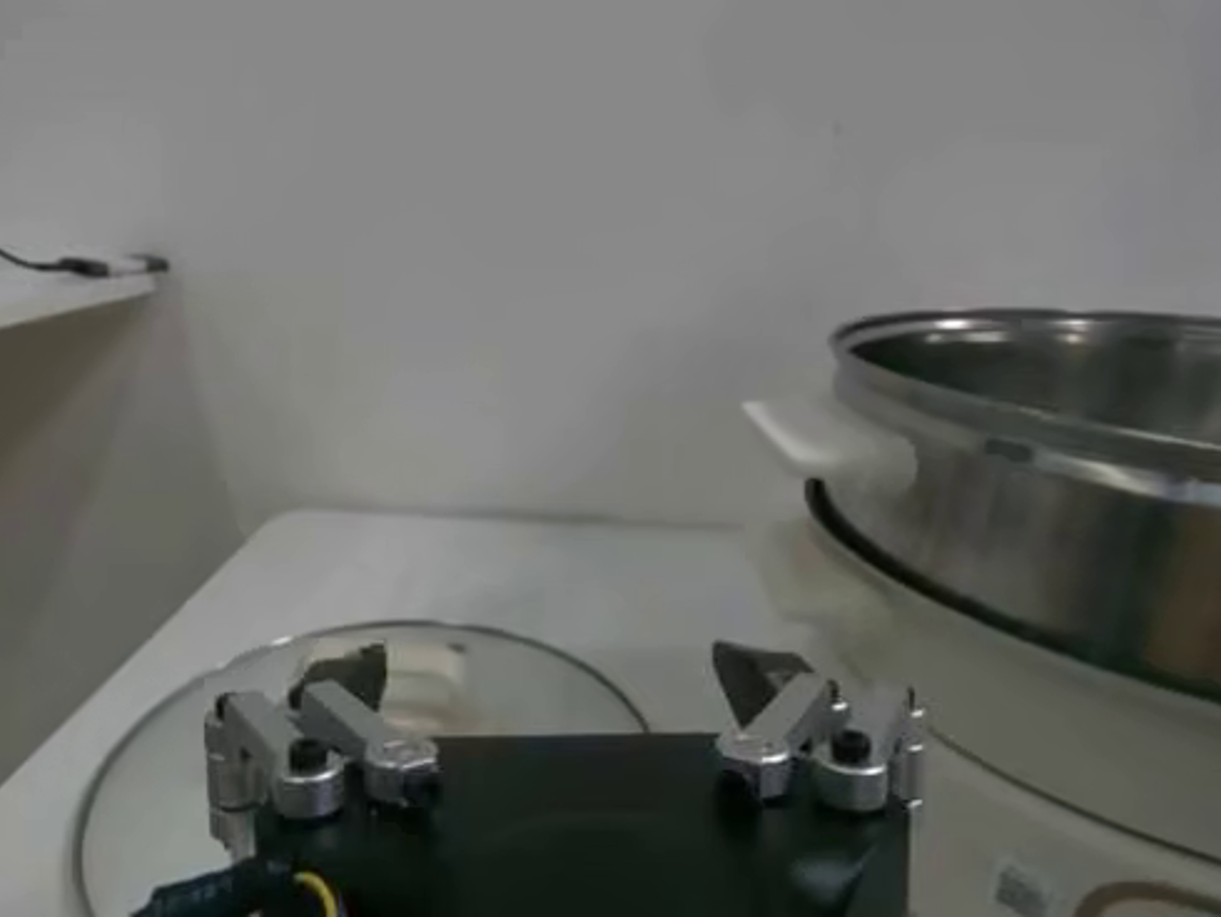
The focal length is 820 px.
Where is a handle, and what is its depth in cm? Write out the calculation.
Position in the image: (838, 447)
Endpoints: (755, 424), (916, 456)
Apparent size = √((916 - 755)² + (456 - 424)²) = 164 px
Real size ≈ 6.2 cm
Depth = focal length × real size / apparent size = 820 × 6.2 / 164 = 31.0 cm
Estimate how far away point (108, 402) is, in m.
0.739
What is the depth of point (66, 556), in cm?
79.7
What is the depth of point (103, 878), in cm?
35.5
